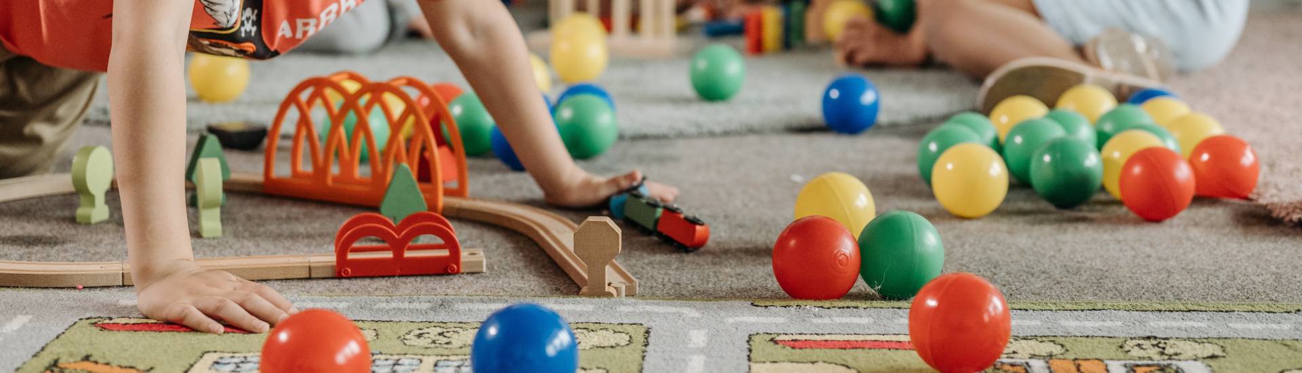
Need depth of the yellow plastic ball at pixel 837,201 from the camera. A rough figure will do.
1.5 m.
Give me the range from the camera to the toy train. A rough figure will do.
1.5 m.
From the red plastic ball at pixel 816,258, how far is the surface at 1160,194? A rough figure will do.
0.4 m.
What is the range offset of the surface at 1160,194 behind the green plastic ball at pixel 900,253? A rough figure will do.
0.2 m.
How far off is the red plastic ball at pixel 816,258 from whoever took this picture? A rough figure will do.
1.3 m.
